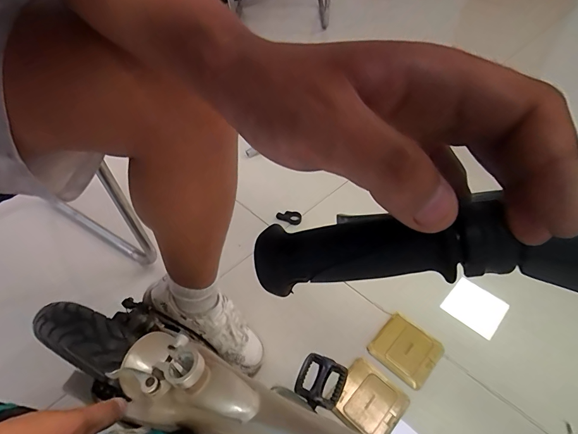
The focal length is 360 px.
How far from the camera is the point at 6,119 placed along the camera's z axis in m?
0.347

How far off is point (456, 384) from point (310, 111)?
30.03 inches

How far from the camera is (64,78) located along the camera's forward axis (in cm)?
30.8

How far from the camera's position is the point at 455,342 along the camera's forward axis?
2.686 feet

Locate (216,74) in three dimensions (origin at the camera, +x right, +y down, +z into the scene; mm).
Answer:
(-32, -63, 160)

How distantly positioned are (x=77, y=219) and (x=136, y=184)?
67.5 cm

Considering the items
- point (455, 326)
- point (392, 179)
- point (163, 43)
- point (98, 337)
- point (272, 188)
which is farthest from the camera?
point (272, 188)

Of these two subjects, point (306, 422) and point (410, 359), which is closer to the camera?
point (306, 422)

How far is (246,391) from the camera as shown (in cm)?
36.6

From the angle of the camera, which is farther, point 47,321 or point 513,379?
point 513,379

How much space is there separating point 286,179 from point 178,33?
76.7 centimetres

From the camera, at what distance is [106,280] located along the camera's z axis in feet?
3.469

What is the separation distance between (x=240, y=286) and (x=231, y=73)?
74.9 centimetres

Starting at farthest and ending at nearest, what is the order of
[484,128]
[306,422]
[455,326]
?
[455,326] → [306,422] → [484,128]

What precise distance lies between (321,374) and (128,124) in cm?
48.7

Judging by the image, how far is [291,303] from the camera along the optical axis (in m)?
0.817

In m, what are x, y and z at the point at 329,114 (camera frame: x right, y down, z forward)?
(0.013, -0.034, 0.120)

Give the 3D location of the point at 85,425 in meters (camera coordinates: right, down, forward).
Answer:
(-0.177, 0.181, 0.311)

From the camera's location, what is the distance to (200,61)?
171mm

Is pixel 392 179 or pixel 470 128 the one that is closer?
pixel 392 179

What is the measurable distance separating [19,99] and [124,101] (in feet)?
0.370

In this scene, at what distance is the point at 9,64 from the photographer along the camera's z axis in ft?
1.026

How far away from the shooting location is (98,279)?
3.453 feet
